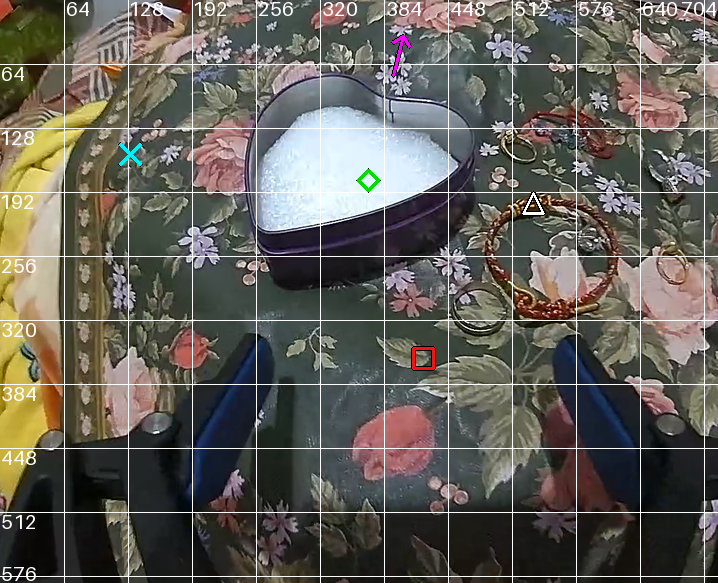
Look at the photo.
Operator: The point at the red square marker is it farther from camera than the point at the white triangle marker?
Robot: No
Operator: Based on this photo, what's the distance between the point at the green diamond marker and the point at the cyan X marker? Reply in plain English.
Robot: Around 0.167 metres, point to point.
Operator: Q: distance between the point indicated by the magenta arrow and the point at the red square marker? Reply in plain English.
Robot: About 0.199 metres, straight-line.
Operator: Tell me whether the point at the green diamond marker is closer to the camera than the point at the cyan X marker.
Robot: Yes
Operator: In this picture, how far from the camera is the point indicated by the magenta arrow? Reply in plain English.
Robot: That's 0.222 metres.
